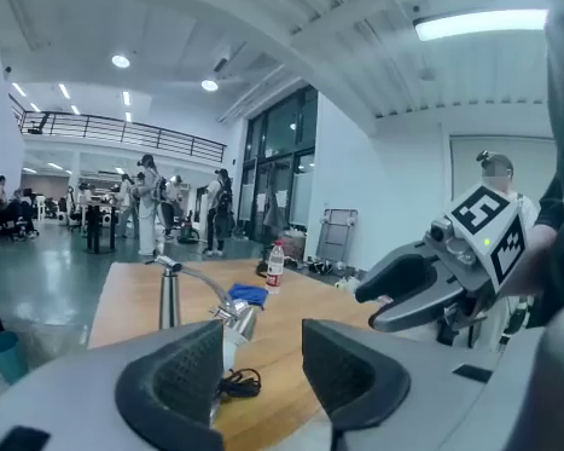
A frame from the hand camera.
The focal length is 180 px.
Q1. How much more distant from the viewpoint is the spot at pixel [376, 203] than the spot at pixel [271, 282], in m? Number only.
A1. 1.99

